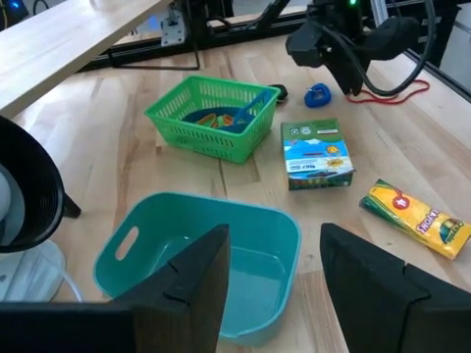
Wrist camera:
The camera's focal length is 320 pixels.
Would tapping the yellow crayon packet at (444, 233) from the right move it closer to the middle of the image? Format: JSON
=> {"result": "yes"}
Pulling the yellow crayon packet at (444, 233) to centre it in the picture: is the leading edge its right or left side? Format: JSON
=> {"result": "left"}
